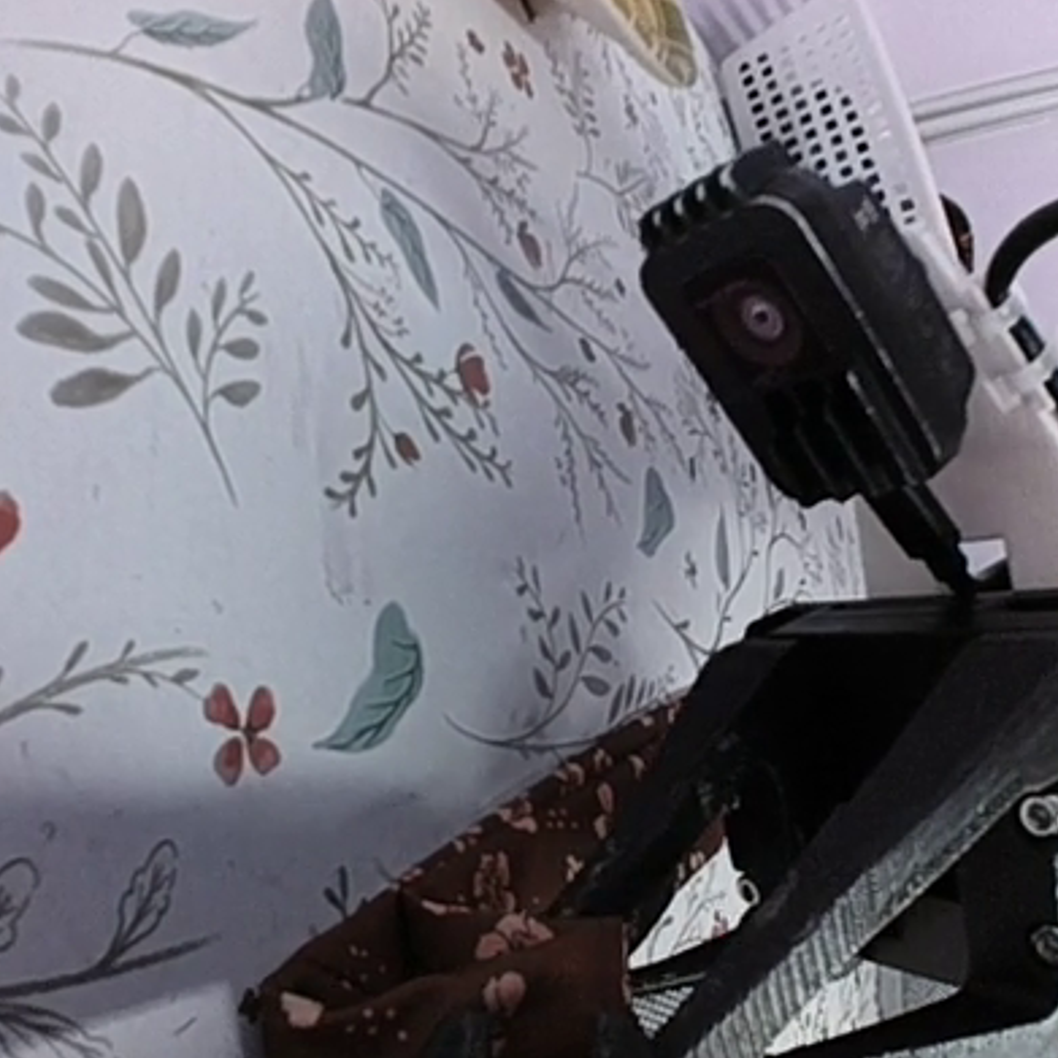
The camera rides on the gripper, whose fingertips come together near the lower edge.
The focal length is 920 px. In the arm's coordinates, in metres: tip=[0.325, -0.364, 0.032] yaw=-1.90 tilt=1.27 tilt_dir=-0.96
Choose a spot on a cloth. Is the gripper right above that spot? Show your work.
Cloth: at (458, 937)
Spot straight below the gripper: (381, 1031)
Gap right in the image ≈ 0.005 m
Gap up in the image ≈ 0.012 m
Image right, in the arm's axes = (cos(yaw), sin(yaw)) = (cos(-1.90), sin(-1.90)) = (-0.323, -0.946)
Image up, in the arm's axes = (-sin(yaw), cos(yaw)) = (0.946, -0.323)
Move = gap right · image right + gap up · image up = 0.005 · (-0.323, -0.946) + 0.012 · (0.946, -0.323) = (0.010, -0.009) m
Goal = tip + move = (0.325, -0.364) + (0.010, -0.009) = (0.335, -0.373) m
Distance to move = √(0.010² + (-0.009)²) = 0.013 m
Lined up (within 0.02 m)? 0.013 < 0.02, so yes
